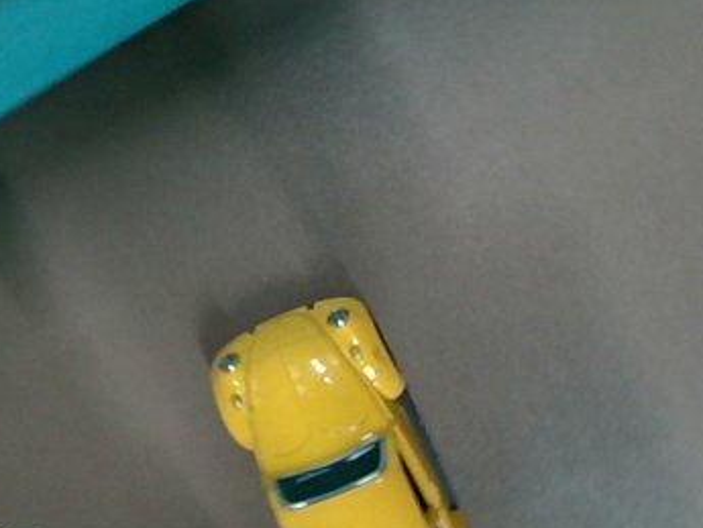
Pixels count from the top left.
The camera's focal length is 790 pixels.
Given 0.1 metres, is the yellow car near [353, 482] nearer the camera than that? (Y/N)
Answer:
N
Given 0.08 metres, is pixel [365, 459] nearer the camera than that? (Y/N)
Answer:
N
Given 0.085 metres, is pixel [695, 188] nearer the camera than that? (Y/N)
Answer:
N
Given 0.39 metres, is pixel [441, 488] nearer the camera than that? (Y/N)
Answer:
Y
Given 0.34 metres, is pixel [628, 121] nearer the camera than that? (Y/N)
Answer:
Y
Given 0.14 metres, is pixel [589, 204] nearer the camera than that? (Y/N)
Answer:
N
